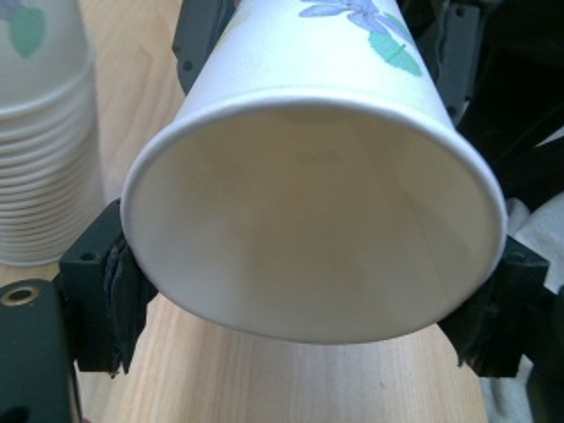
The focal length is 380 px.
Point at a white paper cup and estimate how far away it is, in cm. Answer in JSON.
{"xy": [335, 261], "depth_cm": 9.6}
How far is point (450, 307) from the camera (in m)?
0.08
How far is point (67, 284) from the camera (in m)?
0.07
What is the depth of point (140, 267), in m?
0.09
